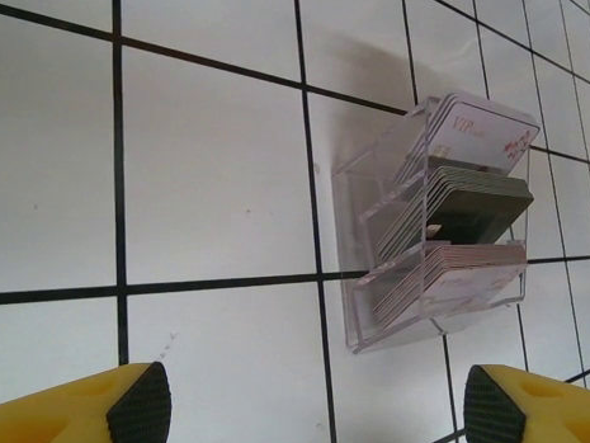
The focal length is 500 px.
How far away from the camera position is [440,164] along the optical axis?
0.25 meters

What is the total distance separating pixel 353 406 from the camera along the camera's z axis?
0.25 meters

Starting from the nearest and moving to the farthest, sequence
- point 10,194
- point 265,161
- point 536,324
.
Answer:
point 10,194 → point 265,161 → point 536,324

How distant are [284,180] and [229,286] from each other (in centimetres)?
6.1

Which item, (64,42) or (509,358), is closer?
(64,42)

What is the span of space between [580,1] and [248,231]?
58.7 cm

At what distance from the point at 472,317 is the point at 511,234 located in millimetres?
94

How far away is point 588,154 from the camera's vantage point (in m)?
0.53

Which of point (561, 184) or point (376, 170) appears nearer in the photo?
point (376, 170)

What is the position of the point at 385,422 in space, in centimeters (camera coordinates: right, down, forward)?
(4.8, 10.6, 26.6)

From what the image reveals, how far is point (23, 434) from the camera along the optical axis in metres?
0.07

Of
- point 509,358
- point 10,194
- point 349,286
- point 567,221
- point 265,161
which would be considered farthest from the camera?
point 567,221

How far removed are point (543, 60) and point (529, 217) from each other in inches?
7.19

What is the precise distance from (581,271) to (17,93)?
0.48 m

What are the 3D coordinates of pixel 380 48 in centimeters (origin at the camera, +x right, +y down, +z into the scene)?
(5.4, -11.0, 31.3)

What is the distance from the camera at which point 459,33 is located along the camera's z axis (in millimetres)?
384

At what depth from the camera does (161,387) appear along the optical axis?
0.09 m

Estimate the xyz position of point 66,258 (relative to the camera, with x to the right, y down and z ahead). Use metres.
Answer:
(-0.080, 0.013, 0.178)

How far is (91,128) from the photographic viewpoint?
0.623ft

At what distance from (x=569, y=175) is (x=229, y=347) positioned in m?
0.41

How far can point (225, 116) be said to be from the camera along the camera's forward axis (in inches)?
9.05

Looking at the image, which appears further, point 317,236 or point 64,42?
point 317,236

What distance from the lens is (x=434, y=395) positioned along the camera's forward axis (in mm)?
296
